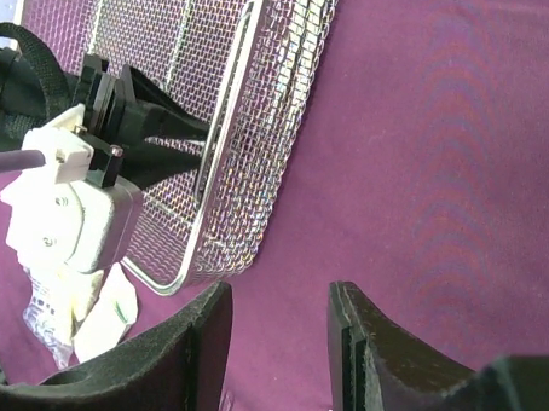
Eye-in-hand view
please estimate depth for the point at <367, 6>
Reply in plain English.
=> 0.288 m from the camera.
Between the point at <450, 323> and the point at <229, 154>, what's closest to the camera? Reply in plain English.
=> The point at <450, 323>, by the look of it.
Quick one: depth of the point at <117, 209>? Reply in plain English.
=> 0.207 m or so.
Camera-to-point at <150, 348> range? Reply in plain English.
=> That's 0.087 m.
